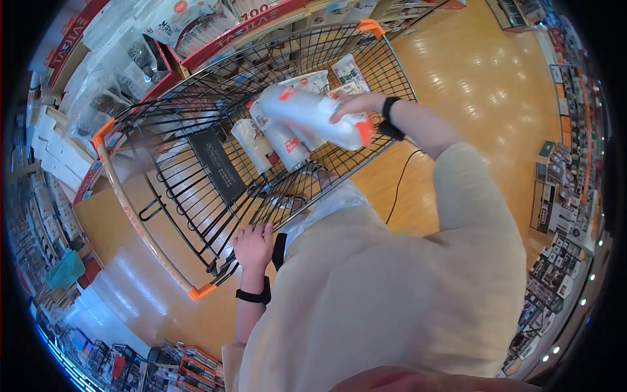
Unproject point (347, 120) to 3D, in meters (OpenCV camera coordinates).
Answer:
(0.092, -0.169, 0.485)

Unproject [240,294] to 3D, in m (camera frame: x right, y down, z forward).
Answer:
(-0.173, 0.263, 0.418)

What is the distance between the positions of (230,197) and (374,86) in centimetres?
70.5

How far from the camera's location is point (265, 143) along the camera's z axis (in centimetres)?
83.0

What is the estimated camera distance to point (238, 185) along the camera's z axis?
2.310 feet

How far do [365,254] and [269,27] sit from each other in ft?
2.053

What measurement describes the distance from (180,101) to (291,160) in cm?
55.7

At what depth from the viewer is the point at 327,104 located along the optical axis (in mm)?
501

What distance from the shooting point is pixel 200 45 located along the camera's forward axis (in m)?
0.381

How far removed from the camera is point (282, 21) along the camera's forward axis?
437mm

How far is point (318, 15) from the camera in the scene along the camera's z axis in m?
0.534

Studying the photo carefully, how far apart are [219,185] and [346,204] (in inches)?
16.22

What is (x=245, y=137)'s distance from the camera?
79.3 centimetres

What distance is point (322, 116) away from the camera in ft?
1.658

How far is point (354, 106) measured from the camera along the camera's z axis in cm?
47.0

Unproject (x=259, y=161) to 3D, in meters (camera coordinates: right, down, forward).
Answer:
(-0.221, -0.107, 0.834)
